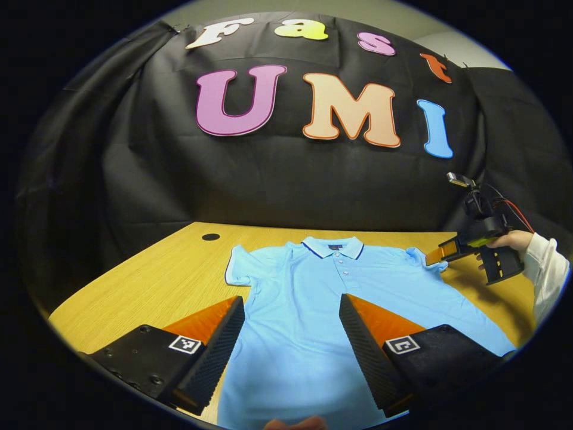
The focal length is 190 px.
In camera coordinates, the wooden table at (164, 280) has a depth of 11.3 inches.
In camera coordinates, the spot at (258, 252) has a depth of 17.4 inches.
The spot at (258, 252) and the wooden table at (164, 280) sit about 9.0 inches from each other.
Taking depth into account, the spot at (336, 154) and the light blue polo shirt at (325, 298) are 18.6 inches apart.
